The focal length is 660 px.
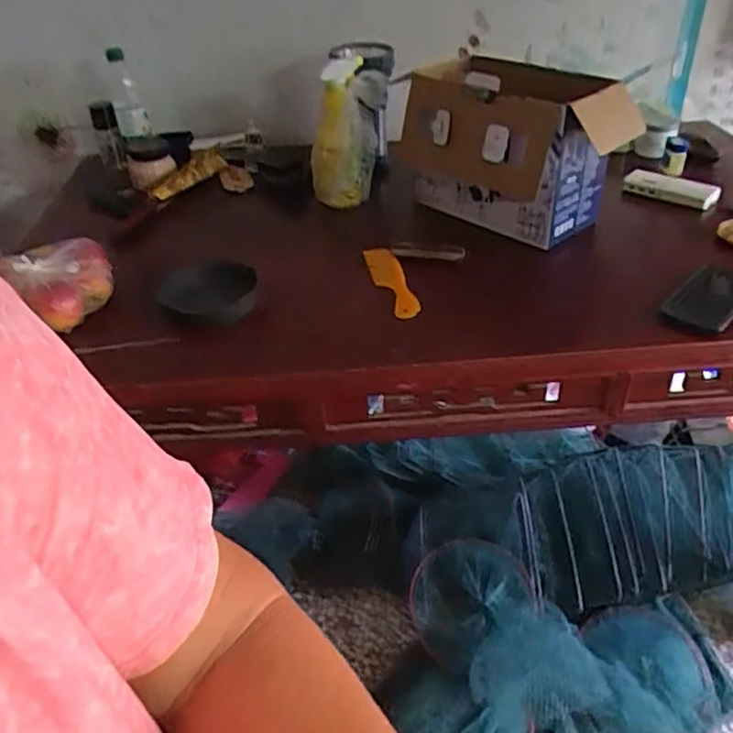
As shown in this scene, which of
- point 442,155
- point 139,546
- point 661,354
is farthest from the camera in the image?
point 442,155

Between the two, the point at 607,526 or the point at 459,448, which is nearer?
the point at 607,526

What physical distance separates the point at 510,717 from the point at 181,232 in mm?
943

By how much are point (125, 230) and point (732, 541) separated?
4.019 feet

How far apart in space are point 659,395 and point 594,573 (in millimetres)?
461

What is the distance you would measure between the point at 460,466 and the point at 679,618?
48.7 cm

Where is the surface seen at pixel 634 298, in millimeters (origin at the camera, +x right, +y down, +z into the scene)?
(390, -99, 963)

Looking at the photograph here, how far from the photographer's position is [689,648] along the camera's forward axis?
1.123 m

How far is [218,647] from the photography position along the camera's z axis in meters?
0.275

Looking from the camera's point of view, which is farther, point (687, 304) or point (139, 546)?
point (687, 304)

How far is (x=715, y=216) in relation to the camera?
109.3 centimetres

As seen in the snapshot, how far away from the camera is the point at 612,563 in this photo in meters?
1.208

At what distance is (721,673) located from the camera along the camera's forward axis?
111.9 cm

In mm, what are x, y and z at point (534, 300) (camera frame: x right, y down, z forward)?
(259, -102, 1021)

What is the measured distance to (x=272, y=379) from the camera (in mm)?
804

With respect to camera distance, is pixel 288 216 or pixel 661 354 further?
pixel 288 216

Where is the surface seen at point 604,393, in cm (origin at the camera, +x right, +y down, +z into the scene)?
(31.1, 3.5, 86.7)

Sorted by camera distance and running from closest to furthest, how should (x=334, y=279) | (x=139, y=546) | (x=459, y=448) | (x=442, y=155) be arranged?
(x=139, y=546)
(x=442, y=155)
(x=334, y=279)
(x=459, y=448)

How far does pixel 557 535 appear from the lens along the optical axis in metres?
1.259

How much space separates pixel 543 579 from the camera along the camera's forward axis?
3.960 ft

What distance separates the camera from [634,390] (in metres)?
0.889

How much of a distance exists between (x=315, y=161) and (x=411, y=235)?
20.6cm

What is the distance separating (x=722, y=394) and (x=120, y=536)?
0.857 metres
